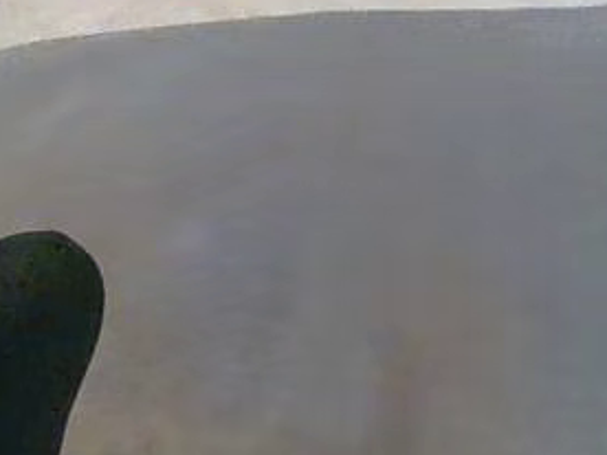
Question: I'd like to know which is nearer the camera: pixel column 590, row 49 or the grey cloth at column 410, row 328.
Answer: The grey cloth at column 410, row 328

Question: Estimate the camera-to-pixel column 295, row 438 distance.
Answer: 17.2 centimetres

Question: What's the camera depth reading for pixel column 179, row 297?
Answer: 18.8 centimetres

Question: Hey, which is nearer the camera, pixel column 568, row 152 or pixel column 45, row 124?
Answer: Pixel column 568, row 152

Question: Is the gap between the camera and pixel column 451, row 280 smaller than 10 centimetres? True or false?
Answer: False

